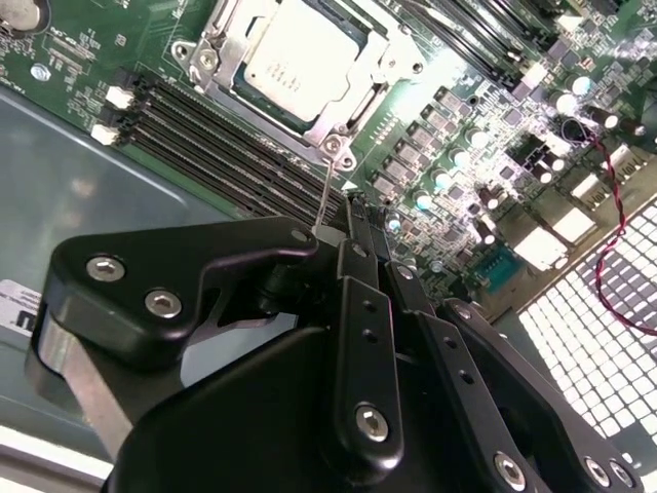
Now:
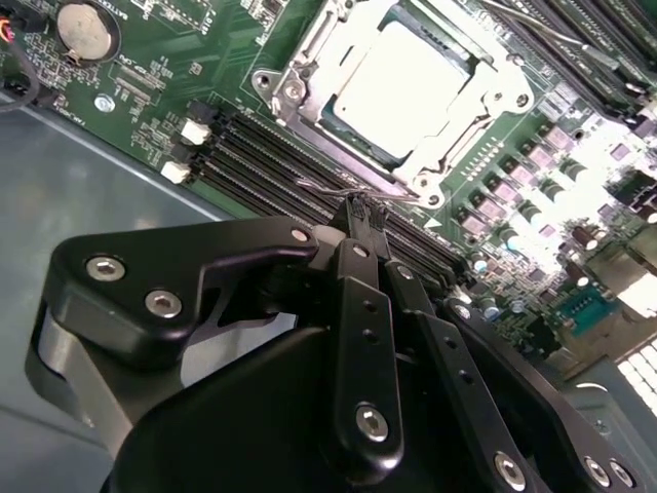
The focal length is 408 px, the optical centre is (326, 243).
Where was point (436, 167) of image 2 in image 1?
[344, 131]
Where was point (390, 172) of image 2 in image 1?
[302, 135]
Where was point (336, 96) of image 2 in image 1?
[245, 63]
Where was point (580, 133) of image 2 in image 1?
[474, 98]
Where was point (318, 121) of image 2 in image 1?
[232, 88]
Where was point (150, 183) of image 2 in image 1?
[89, 149]
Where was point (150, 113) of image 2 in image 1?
[83, 82]
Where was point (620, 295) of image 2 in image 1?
[516, 248]
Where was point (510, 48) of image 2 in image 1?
[401, 20]
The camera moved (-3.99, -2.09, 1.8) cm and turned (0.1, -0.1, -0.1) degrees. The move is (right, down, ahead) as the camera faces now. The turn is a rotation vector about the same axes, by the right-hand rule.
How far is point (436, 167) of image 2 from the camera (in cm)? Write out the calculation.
Same point in image 1: (344, 131)
Lens distortion: small
Corrected for the turn = (344, 131) rotated by (-0.1, 0.1, 0.1) degrees = (345, 132)
Parallax in x = 345 - 436 = -91 px
Pixels from centre = 345 - 326 = 19 px
Depth = (focal length * move right - pixels from centre * move ahead) / parallax = (408 * (-3.99) - 19 * 1.8) / (-91) = (-1627.92 - 34.2) / (-91) = -1662.12 / (-91) = 18.3 cm
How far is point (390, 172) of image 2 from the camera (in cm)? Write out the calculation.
Same point in image 1: (302, 135)
Lens distortion: small
Corrected for the turn = (302, 135) rotated by (-0.1, 0.1, 0.1) degrees = (303, 136)
Parallax in x = 303 - 390 = -87 px
Pixels from centre = 303 - 326 = -23 px
Depth = (focal length * move right - pixels from centre * move ahead) / parallax = (408 * (-3.99) - (-23) * 1.8) / (-87) = (-1627.92 - (-41.4)) / (-87) = -1586.52 / (-87) = 18.2 cm
